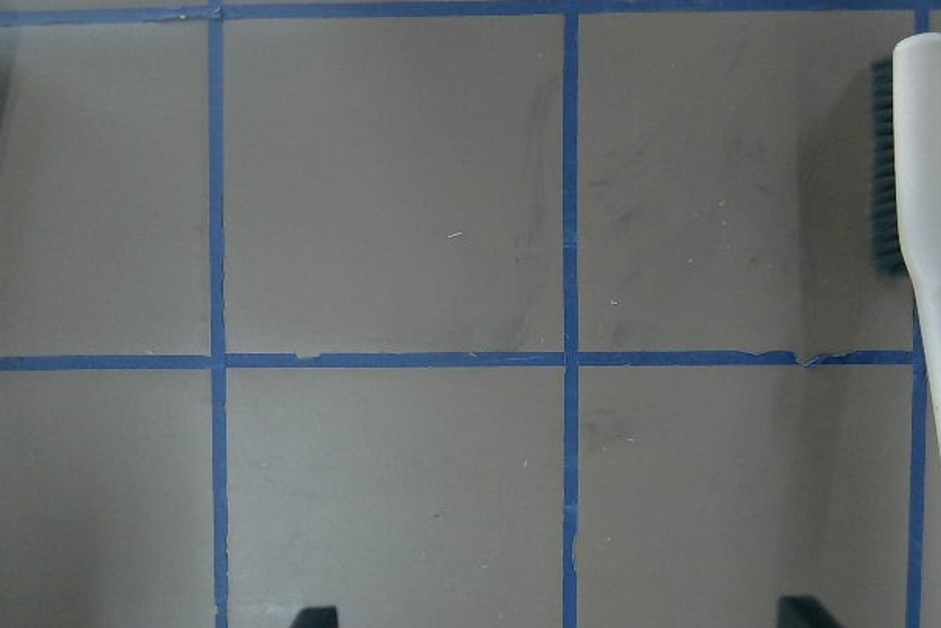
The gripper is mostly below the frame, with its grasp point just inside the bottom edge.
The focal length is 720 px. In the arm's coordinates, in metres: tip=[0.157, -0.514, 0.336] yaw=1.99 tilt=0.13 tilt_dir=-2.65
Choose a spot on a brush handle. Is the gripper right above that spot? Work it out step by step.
Brush handle: at (924, 61)
Going straight down, the gripper lands at: (526, 455)
Gap right in the picture ≈ 0.242 m
Gap up in the picture ≈ 0.239 m
Picture right, in the arm's axes = (cos(yaw), sin(yaw)) = (cos(1.99), sin(1.99)) = (-0.407, 0.913)
Picture up, in the arm's axes = (-sin(yaw), cos(yaw)) = (-0.913, -0.407)
Move = gap right × picture right + gap up × picture up = 0.242 × (-0.407, 0.913) + 0.239 × (-0.913, -0.407) = (-0.317, 0.124) m
Goal = tip + move = (0.157, -0.514) + (-0.317, 0.124) = (-0.160, -0.390) m
Length of the move = √((-0.317)² + 0.124²) = 0.340 m
Lined up (within 0.02 m)? 0.340 ≥ 0.02, so no
